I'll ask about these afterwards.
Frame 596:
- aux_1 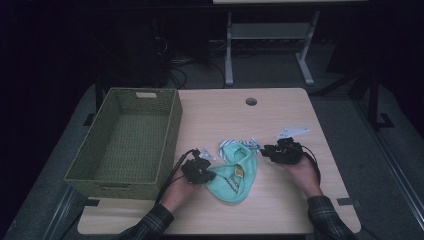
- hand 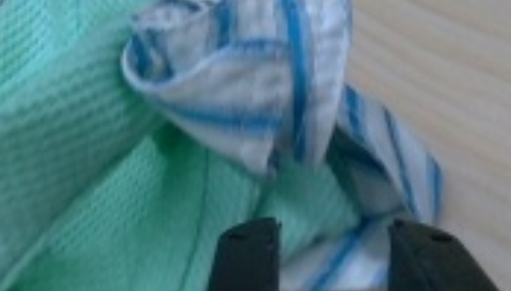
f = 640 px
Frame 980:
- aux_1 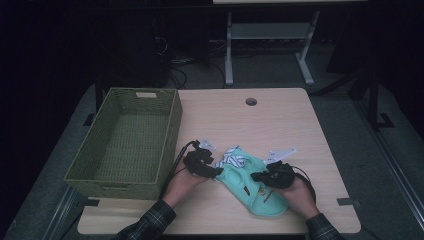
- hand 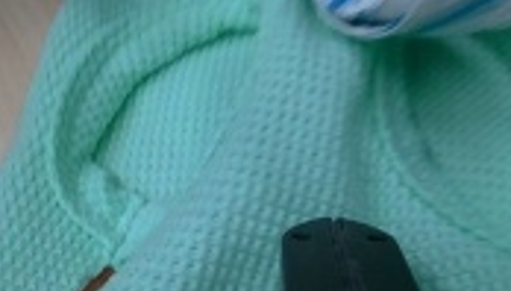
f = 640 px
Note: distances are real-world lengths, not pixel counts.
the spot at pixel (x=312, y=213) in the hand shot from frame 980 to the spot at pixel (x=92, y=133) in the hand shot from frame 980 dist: 5.6 centimeters.
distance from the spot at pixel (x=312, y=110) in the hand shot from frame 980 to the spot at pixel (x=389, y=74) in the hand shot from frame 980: 2.1 centimeters.
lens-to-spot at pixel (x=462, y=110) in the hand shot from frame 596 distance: 17.7 centimeters.
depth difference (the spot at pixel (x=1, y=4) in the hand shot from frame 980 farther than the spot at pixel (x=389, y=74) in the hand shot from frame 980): 6.7 centimeters.
